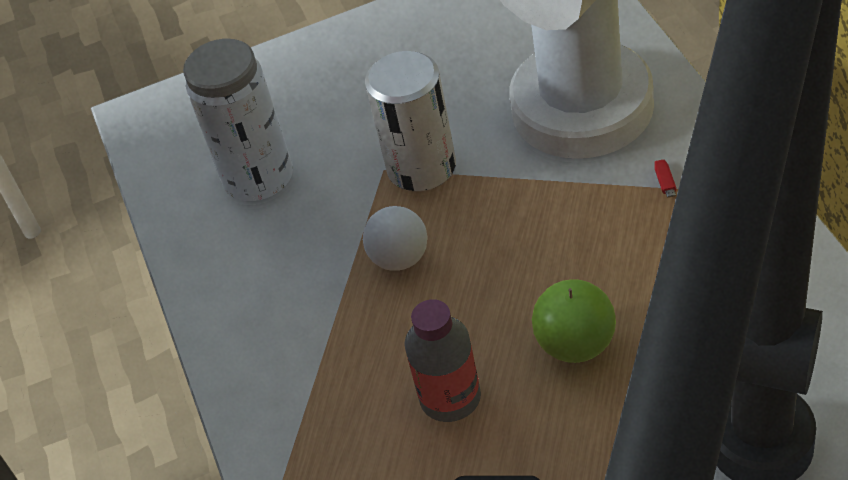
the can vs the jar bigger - The jar.
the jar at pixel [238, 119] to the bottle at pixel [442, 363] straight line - 0.3 m.
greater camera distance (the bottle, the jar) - The jar.
